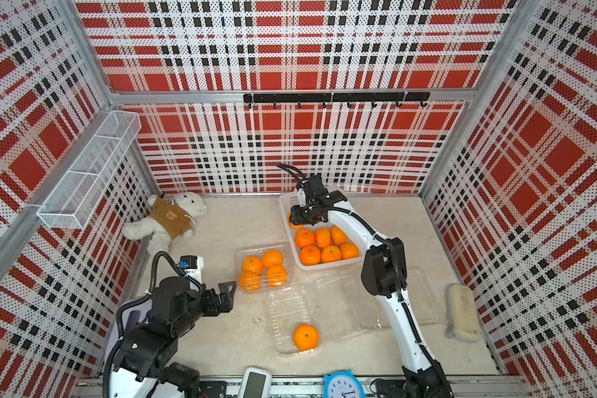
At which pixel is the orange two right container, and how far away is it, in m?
(309, 255), 0.975 m
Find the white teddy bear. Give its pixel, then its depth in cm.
(168, 219), 105.2 cm
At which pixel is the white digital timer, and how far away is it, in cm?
(254, 391), 71.9 cm
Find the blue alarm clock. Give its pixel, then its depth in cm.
(343, 393), 72.9 cm
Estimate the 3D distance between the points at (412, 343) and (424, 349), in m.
0.04
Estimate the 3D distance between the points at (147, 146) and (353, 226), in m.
0.85
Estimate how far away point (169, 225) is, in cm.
103.9
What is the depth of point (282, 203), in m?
1.07
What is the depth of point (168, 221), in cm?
105.0
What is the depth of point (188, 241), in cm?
107.9
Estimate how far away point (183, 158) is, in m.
1.13
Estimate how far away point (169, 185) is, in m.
1.23
